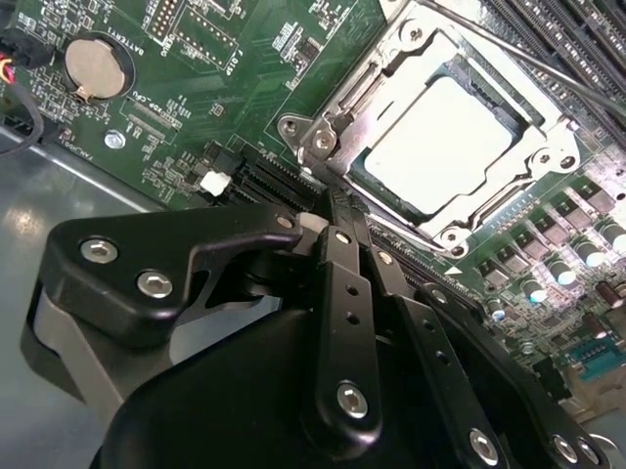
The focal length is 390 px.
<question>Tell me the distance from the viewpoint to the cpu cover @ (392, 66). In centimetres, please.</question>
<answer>12.8</answer>
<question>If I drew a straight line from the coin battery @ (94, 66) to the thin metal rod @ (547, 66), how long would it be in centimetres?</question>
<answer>15.4</answer>
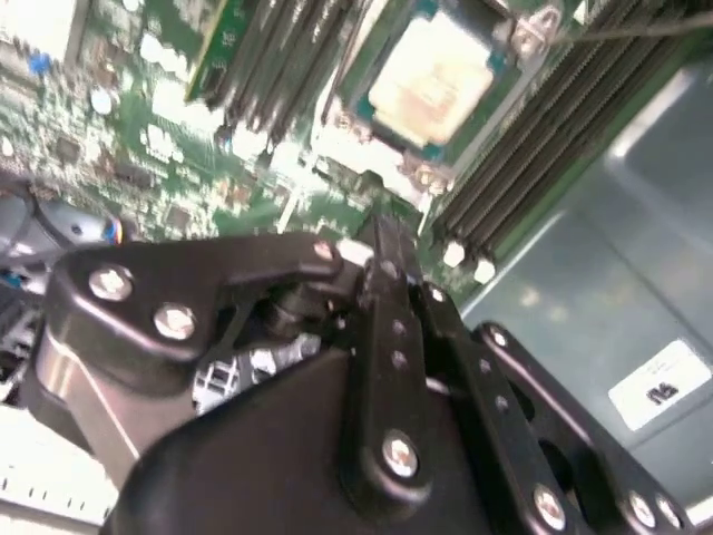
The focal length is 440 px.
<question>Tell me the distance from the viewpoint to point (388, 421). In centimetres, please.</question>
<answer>6.6</answer>
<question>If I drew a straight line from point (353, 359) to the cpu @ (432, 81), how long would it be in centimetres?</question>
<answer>14.5</answer>
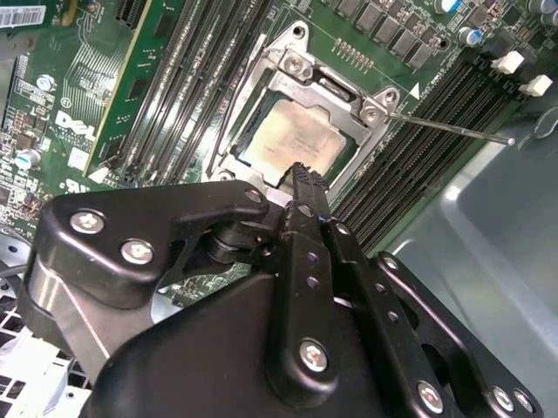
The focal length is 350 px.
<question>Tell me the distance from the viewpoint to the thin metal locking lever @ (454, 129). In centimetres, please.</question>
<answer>17.8</answer>
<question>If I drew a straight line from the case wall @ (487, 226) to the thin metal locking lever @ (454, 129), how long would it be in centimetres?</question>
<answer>5.2</answer>
